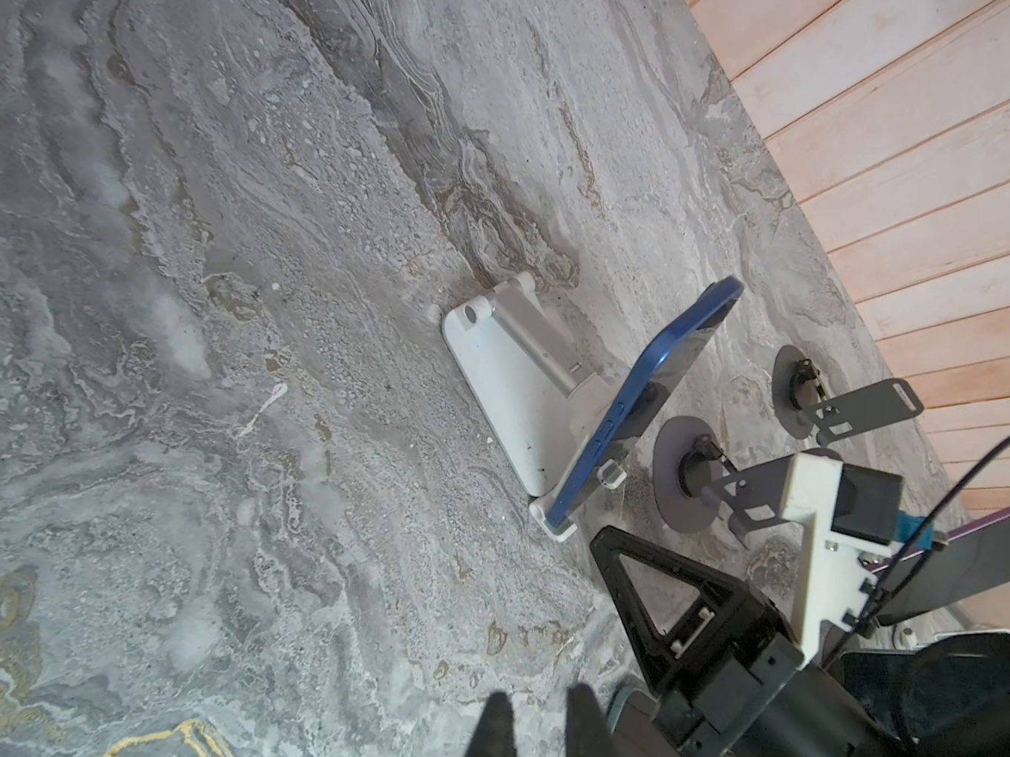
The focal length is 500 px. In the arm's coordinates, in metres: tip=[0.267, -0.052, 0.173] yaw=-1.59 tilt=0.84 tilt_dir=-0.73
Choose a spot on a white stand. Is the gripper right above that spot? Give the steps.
White stand: pixel (511, 371)
Going straight down, the gripper lands at: (317, 596)
Error right in the image: about 0.096 m
Error up in the image: about 0.108 m
Image right, in the arm's axes = (cos(yaw), sin(yaw)) = (cos(-1.59), sin(-1.59)) = (-0.019, -1.000)
Image up, in the arm's axes = (-sin(yaw), cos(yaw)) = (1.000, -0.019)
Move = error right * image right + error up * image up = 0.096 * (-0.019, -1.000) + 0.108 * (1.000, -0.019) = (0.106, -0.098) m
New position = tip + move = (0.267, -0.052) + (0.106, -0.098) = (0.373, -0.150) m
Length of the move = sqrt(0.106^2 + (-0.098)^2) = 0.144 m
Lined up (within 0.02 m)? 0.144 >= 0.02, so no
